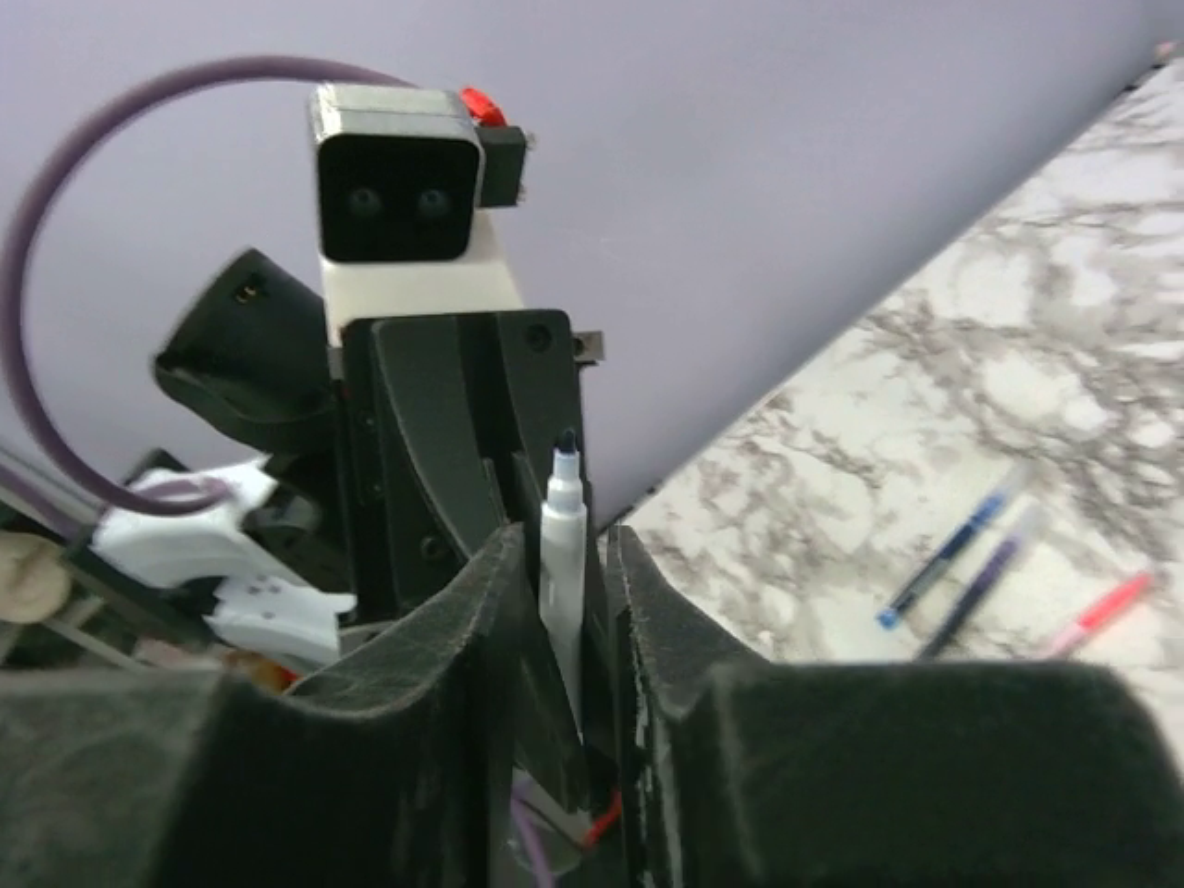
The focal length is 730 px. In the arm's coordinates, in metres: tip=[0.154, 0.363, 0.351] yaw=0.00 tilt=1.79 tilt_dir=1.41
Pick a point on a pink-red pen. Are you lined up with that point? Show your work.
Pink-red pen: at (1123, 592)
Going straight down, the gripper lands at: (569, 544)
Gap right in the image ≈ 0.124 m
Gap up in the image ≈ 0.164 m (measured parallel to the ground, though from here the point appears below the landing spot)
Image right, in the arm's axes = (cos(yaw), sin(yaw)) = (cos(0.00), sin(0.00)) = (1.000, 0.000)
Image up, in the arm's axes = (-sin(yaw), cos(yaw)) = (0.000, 1.000)
Move = gap right * image right + gap up * image up = 0.124 * (1.000, 0.000) + 0.164 * (0.000, 1.000) = (0.124, 0.164) m
New position = tip + move = (0.154, 0.363) + (0.124, 0.164) = (0.278, 0.527) m
Length of the move = sqrt(0.124^2 + 0.164^2) = 0.206 m
Lined up (within 0.02 m)? 0.206 >= 0.02, so no
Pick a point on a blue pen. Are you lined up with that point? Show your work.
Blue pen: at (996, 500)
Going straight down, the gripper lands at: (569, 544)
Gap right in the image ≈ 0.099 m
Gap up in the image ≈ 0.262 m
Image right, in the arm's axes = (cos(yaw), sin(yaw)) = (cos(0.00), sin(0.00)) = (1.000, 0.000)
Image up, in the arm's axes = (-sin(yaw), cos(yaw)) = (0.000, 1.000)
Move = gap right * image right + gap up * image up = 0.099 * (1.000, 0.000) + 0.262 * (0.000, 1.000) = (0.099, 0.262) m
New position = tip + move = (0.154, 0.363) + (0.099, 0.262) = (0.253, 0.625) m
Length of the move = sqrt(0.099^2 + 0.262^2) = 0.280 m
Lined up (within 0.02 m)? 0.280 >= 0.02, so no
